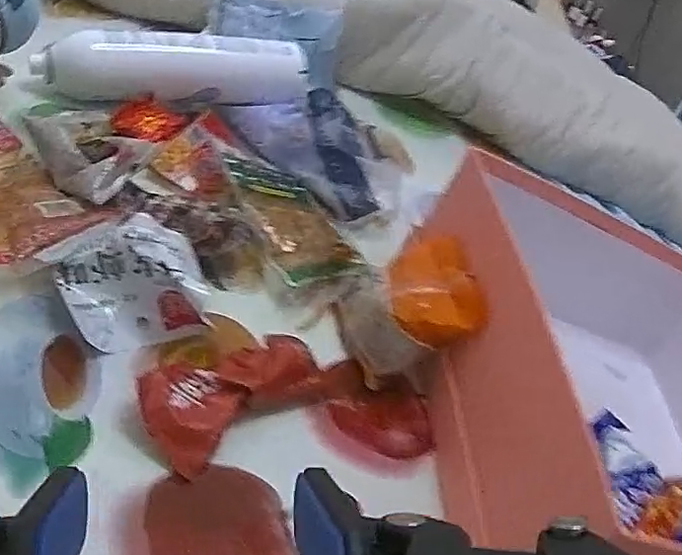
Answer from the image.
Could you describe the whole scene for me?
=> Assorted snack-like packets and a white cylindrical container lie on a white surface printed with colourful shapes. On the right is an open pinkish-orange box with a few wrapped items inside, and a pale padded roll of fabric runs behind everything. The tips of a gripper show along the bottom edge.
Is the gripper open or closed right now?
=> It is open.
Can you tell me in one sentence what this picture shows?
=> A robot gripper is over a colourful patterned surface scattered with packets and wrappers, next to an open pinkish-orange box.
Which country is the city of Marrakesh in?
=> Marrakesh is in Morocco.
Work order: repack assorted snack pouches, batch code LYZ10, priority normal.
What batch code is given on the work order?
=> The batch code is LYZ10.
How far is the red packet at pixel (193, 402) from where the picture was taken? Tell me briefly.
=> The distance from the camera to the red packet at pixel (193, 402) is 38.0 cm.
